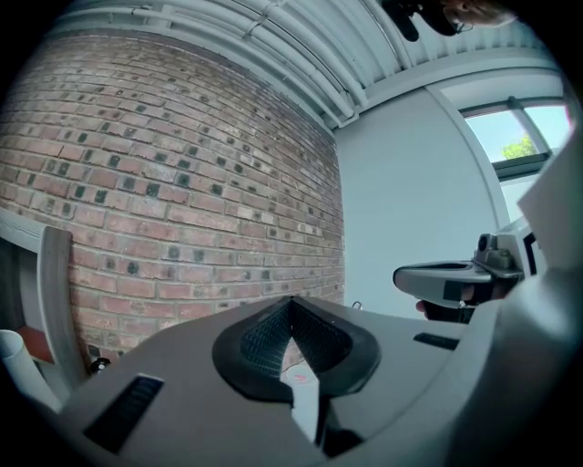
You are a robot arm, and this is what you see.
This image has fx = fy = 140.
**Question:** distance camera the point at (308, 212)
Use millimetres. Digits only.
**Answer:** 764

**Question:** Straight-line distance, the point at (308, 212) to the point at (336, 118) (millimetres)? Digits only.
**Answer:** 908

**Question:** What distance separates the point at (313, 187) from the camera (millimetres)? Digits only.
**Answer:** 832

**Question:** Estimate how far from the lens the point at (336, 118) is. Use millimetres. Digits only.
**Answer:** 929

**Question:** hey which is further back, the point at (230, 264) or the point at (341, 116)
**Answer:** point at (341, 116)

